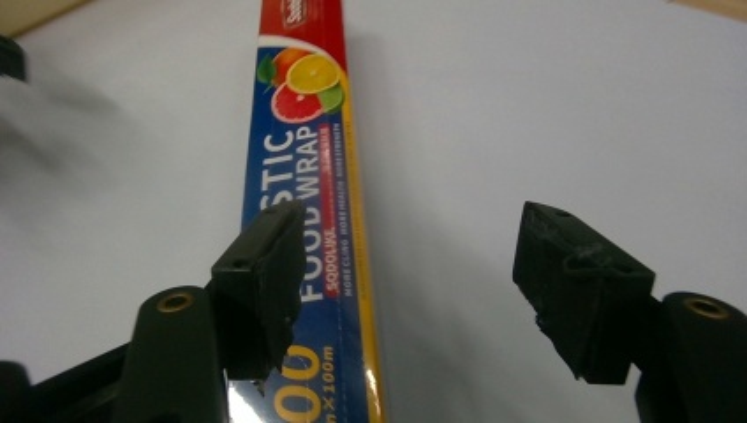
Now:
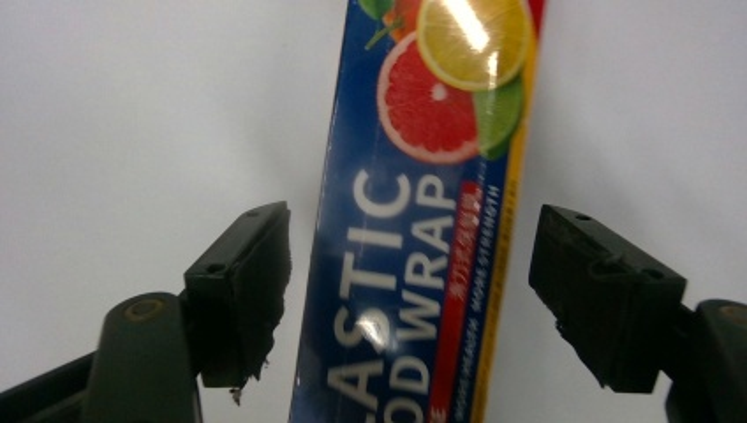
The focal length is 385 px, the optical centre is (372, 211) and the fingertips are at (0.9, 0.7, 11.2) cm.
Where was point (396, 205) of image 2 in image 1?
[286, 143]
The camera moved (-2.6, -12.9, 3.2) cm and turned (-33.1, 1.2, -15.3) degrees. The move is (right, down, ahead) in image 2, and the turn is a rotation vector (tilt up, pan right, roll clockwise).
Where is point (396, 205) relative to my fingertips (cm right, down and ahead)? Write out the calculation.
In image 1: (286, 143)
Lens distortion: small
With the camera's turn undone = (286, 143) rotated by (33.1, -1.2, 15.3) degrees = (310, -182)
Disparity in y = -182 - 205 = -387 px
Pixels from centre = -182 - 211 = -393 px
Depth = (focal length × move down - pixels from centre × move ahead) / disparity = (385 × (-12.9) - (-393) × 3.2) / (-387) = (-4966.5 - (-1257.6)) / (-387) = -3708.9 / (-387) = 9.6 cm
Right of the camera = (x - centre x) × depth / focal length = (396 - 372) × 9.6 / 385 = 0.6 cm
Down from the camera = (y - centre y) × depth / focal length = (205 - 211) × 9.6 / 385 = -0.1 cm
From the fingertips = (right, down, depth) - fingertips = (0.6, -0.1, 9.6) - (0.9, 0.7, 11.2) = (-0.3, -0.8, -1.6) cm
Between the fingers? maybe
